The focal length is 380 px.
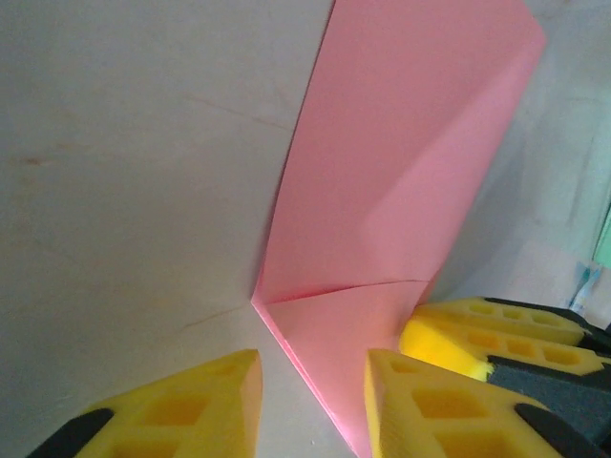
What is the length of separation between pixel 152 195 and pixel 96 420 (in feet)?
0.127

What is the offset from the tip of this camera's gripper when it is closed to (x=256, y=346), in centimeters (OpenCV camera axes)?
(-1.5, -0.3, 0.9)

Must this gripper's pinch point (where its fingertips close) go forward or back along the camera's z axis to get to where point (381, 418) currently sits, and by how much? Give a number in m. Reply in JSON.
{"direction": "back", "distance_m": 0.019}

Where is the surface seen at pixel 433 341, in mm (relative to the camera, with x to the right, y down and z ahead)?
(47, 41, 136)

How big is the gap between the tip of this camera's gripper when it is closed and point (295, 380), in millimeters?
31

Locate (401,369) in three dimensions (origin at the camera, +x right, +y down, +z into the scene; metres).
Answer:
(0.020, 0.030, 0.079)

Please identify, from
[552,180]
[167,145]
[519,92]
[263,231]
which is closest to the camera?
[167,145]

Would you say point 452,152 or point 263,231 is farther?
point 452,152

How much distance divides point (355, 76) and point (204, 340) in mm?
73

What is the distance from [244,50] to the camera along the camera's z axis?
7.0 cm

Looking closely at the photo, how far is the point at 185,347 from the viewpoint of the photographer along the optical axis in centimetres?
8.6

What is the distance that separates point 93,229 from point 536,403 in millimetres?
82

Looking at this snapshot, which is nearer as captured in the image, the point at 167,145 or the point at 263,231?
the point at 167,145

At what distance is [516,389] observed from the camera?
0.113 metres

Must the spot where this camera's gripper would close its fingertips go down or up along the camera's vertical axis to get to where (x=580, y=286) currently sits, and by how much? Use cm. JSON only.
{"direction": "down", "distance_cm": 3.8}

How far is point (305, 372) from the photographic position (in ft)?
0.399

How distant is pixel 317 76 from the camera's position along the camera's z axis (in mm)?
83

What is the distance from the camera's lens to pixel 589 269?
18.23 inches

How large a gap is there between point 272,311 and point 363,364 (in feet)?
0.208

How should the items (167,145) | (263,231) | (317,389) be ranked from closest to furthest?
(167,145) < (263,231) < (317,389)

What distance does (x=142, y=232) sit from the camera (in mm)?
70

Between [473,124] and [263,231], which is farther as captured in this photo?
[473,124]

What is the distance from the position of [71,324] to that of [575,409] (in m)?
0.132

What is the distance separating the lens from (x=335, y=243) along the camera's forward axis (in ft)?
0.355

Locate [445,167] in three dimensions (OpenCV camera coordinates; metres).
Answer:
(0.050, -0.022, 0.135)

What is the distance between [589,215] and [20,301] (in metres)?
0.418

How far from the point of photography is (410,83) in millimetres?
105
